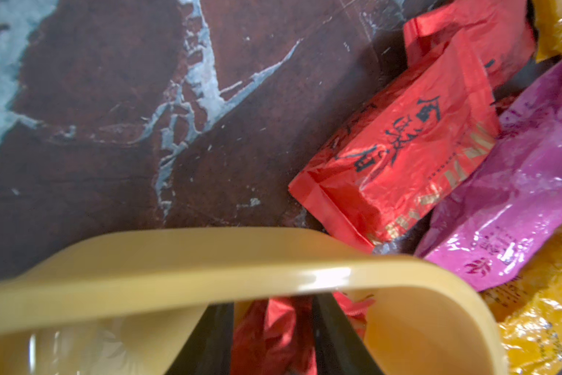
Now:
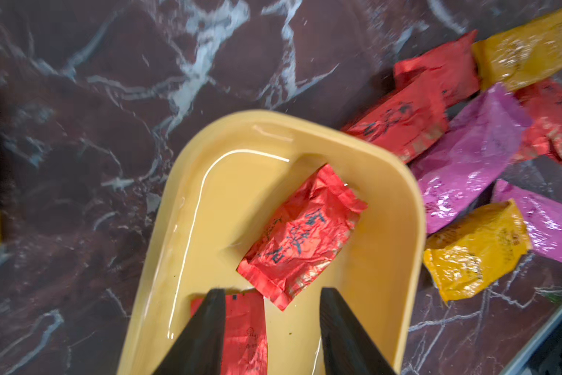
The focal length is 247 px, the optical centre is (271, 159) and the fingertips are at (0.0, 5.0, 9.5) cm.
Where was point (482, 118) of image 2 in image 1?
out of view
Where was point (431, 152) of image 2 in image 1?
[475, 175]
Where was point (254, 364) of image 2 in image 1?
out of view
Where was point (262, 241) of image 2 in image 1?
out of view
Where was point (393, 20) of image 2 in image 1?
out of view
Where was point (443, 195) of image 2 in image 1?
[501, 247]
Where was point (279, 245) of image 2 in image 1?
out of view
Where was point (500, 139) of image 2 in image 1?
out of view
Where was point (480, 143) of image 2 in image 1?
out of view
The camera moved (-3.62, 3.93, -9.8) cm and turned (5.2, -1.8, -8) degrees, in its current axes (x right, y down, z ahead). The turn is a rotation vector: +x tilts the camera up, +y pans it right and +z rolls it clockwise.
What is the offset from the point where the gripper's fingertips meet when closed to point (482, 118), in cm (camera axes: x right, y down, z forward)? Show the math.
Same point in image 1: out of view, so can't triangulate
Depth by eye ≈ 20.7 cm
Right of the camera ≈ 17.8 cm
Down from the camera ≈ -3.2 cm
Offset = (right, down, depth) - fingertips = (17.8, -3.2, 20.7) - (0.0, 5.0, 9.5) = (17.8, -8.2, 11.2) cm
If I closed now, would that point be between the fingertips? no
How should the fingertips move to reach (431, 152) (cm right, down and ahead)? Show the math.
Same point in image 1: (475, 175)
Lens distortion: small
Corrected for the turn = (475, 175) rotated by (-5.2, 1.8, 8) degrees = (486, 229)
Parallax in y = 229 - 152 = 77 px
Pixels from centre = 229 - 159 = 70 px
Depth = (focal length · move down - pixels from centre · move ahead) / parallax = (247 · 3.93 - 70 · (-9.8)) / 77 = (970.71 - (-686)) / 77 = 1656.71 / 77 = 21.5 cm
Right of the camera = (x - centre x) · depth / focal length = (431 - 271) · 21.5 / 247 = 13.9 cm
Down from the camera = (y - centre y) · depth / focal length = (152 - 159) · 21.5 / 247 = -0.6 cm
Offset = (right, down, depth) - fingertips = (13.9, -0.6, 21.5) - (0.0, 5.0, 9.5) = (13.9, -5.6, 12.0) cm
If I closed now, would that point be between the fingertips? no
